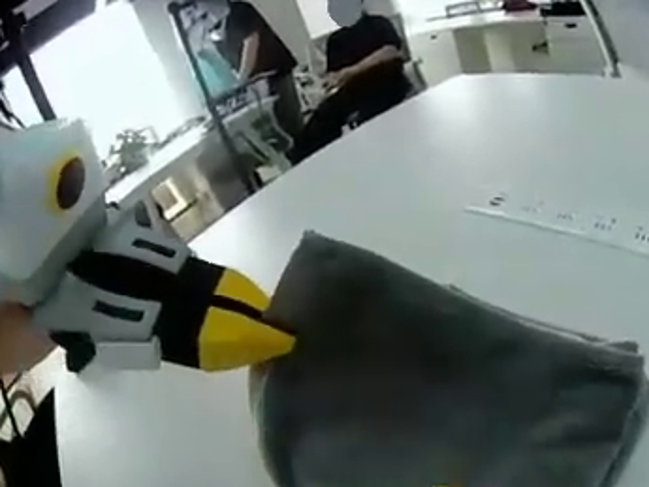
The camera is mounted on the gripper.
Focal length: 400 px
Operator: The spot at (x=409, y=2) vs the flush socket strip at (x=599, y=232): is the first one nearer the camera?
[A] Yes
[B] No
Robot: B
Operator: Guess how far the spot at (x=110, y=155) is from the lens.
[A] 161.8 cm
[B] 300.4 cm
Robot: B
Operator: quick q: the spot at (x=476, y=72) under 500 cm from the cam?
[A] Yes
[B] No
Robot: A
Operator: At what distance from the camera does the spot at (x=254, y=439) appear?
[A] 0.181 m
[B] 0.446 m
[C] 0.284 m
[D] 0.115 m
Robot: C
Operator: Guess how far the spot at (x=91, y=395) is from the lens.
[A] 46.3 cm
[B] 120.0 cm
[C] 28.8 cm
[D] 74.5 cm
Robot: A
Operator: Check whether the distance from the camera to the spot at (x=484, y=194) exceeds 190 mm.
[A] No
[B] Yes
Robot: B
